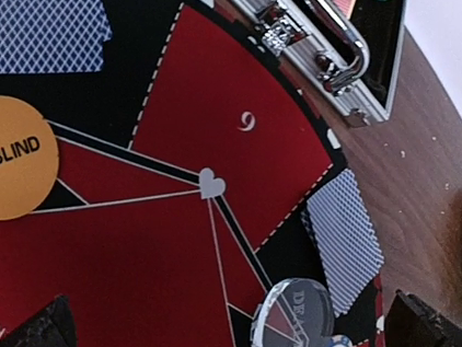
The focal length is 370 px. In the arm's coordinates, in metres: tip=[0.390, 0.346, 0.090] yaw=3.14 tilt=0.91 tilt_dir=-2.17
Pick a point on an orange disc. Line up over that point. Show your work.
Orange disc: pixel (0, 146)
Going straight down, the gripper lands at: (139, 291)
Error right in the image ≈ -0.063 m
Error up in the image ≈ 0.056 m
Image right, in the arm's axes = (cos(yaw), sin(yaw)) = (cos(3.14), sin(3.14)) = (-1.000, 0.002)
Image up, in the arm's axes = (-sin(yaw), cos(yaw)) = (-0.002, -1.000)
Move = error right × image right + error up × image up = -0.063 × (-1.000, 0.002) + 0.056 × (-0.002, -1.000) = (0.063, -0.056) m
Target = tip + move = (0.390, 0.346) + (0.063, -0.056) = (0.453, 0.290) m
Length of the move = √(0.063² + (-0.056)²) = 0.084 m
Lined up already (within 0.02 m)? 0.084 ≥ 0.02, so no
